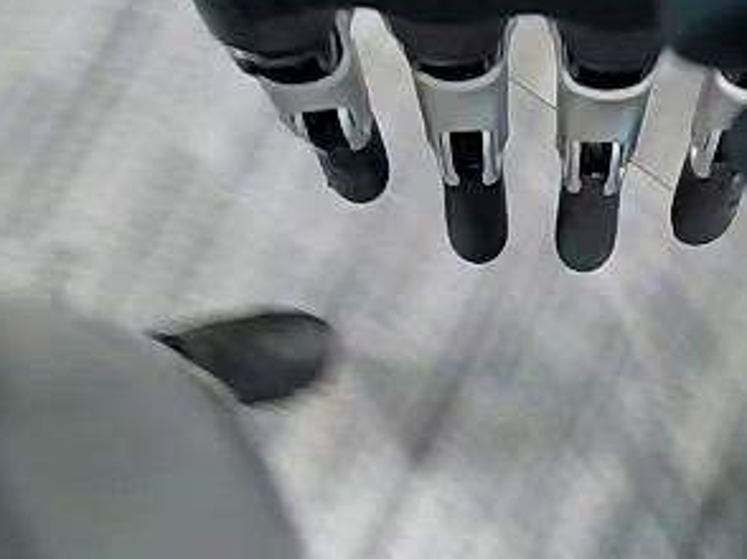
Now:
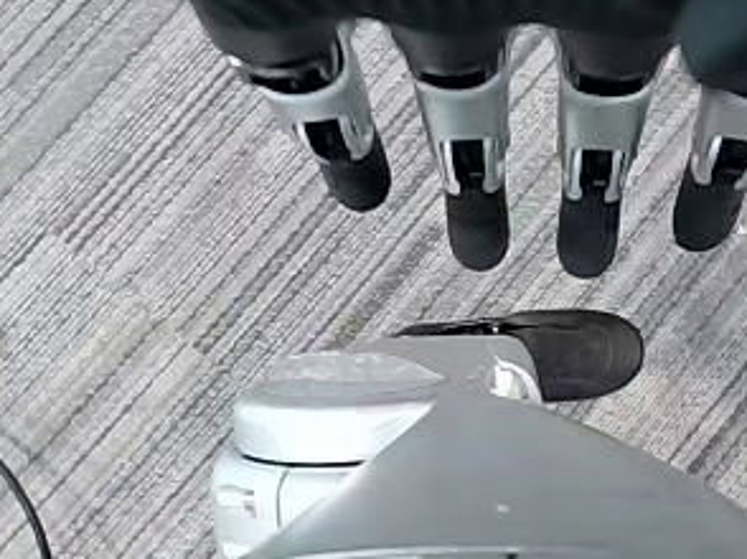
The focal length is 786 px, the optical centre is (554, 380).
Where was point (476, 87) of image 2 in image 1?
on the gripper
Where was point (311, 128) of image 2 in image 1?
on the gripper
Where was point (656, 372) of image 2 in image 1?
[345, 371]
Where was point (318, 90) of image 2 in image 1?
on the gripper
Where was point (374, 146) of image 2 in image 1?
on the gripper
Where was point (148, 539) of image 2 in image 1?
out of view
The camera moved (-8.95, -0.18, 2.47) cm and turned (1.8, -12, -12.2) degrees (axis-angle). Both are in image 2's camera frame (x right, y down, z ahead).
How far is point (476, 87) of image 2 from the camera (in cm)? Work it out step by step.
In image 1: it moves with the camera, so can't triangulate
Estimated depth: about 12.9 cm
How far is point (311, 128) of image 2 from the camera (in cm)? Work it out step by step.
In image 1: it moves with the camera, so can't triangulate
Estimated depth: about 14.3 cm
